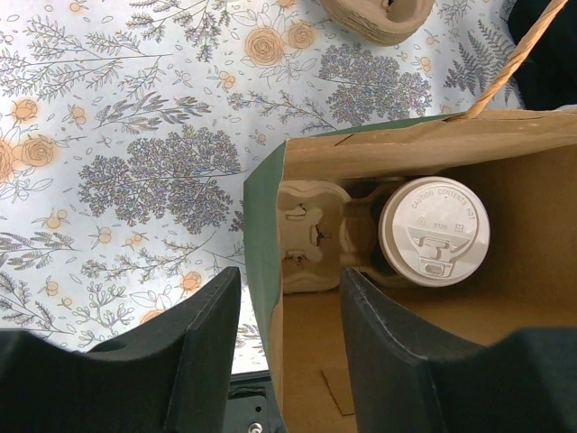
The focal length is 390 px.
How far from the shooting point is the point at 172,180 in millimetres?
386

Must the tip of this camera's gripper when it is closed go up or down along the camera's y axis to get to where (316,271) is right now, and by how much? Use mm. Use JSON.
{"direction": "down", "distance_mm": 35}

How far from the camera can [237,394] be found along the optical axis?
398 mm

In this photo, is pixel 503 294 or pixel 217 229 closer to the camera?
pixel 503 294

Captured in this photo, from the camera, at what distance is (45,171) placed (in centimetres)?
36.7

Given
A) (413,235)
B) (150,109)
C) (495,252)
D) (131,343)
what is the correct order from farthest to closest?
(150,109), (495,252), (413,235), (131,343)

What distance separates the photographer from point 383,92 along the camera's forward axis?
42.1 centimetres

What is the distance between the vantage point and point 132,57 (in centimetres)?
37.7

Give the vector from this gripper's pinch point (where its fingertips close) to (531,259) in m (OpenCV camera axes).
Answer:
(0.184, 0.012, 0.140)

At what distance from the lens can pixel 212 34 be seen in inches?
15.32

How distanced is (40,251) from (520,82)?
543 millimetres

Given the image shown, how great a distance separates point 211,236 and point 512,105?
1.234 ft

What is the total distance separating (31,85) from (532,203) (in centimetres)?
44.4

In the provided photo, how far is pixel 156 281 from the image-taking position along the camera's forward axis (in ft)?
1.265

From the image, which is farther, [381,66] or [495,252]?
[381,66]

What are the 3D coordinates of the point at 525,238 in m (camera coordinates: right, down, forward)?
(0.185, 0.017, 0.296)

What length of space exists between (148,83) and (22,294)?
23.3 cm

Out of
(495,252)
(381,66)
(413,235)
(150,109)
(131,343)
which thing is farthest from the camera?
(381,66)

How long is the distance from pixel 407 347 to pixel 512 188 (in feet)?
0.942

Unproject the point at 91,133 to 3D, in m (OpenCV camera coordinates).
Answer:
(-0.188, -0.079, 0.373)

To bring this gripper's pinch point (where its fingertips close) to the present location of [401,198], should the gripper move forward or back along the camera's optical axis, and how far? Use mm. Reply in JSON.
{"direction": "forward", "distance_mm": 156}

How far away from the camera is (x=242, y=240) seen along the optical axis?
0.397 m

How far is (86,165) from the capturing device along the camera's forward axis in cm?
37.2

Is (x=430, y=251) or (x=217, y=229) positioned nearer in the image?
(x=430, y=251)

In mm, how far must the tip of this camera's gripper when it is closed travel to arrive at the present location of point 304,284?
239

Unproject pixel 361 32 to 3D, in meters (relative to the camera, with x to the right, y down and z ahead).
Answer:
(0.070, -0.173, 0.364)

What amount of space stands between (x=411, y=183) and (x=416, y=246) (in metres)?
0.052
